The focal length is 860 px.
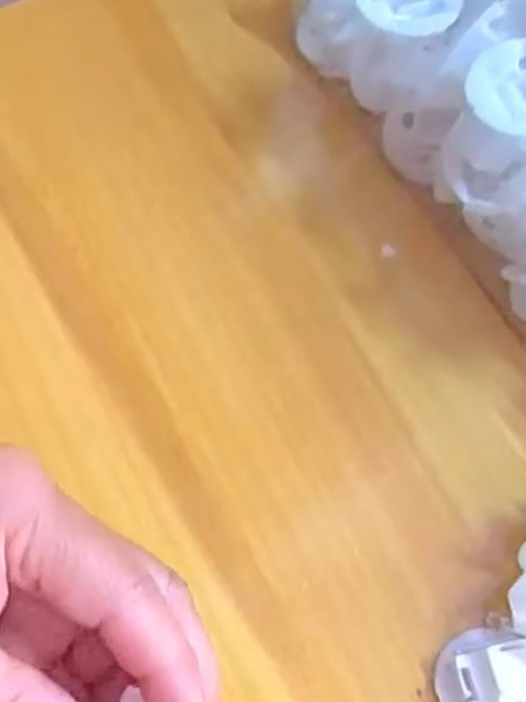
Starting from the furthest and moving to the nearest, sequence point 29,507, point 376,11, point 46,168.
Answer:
1. point 46,168
2. point 376,11
3. point 29,507

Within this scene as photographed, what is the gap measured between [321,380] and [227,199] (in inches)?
3.19

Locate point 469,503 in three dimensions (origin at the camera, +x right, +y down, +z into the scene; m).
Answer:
(0.065, 0.048, 0.272)

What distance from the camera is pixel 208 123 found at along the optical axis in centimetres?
33.4

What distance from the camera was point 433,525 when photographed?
269mm

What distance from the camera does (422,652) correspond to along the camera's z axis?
254mm

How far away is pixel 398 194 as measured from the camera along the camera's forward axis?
1.050 ft

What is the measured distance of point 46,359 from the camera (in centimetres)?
28.3

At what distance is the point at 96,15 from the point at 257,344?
15.0 centimetres

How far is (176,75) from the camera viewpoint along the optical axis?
0.338 meters

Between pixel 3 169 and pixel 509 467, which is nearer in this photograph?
pixel 509 467

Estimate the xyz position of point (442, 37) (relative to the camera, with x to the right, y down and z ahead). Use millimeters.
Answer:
(55, -97, 282)

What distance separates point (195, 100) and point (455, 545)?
190 mm

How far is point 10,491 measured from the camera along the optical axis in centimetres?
19.8

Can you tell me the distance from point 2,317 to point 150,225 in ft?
0.203

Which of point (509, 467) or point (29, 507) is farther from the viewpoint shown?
point (509, 467)

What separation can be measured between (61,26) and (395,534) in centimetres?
22.9

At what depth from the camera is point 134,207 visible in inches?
12.26

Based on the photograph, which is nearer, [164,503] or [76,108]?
[164,503]

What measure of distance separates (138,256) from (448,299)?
0.108 m

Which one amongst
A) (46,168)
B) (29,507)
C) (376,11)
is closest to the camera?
(29,507)

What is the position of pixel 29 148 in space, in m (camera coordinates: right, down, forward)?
(-0.085, -0.074, 0.318)

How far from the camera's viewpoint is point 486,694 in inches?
9.38
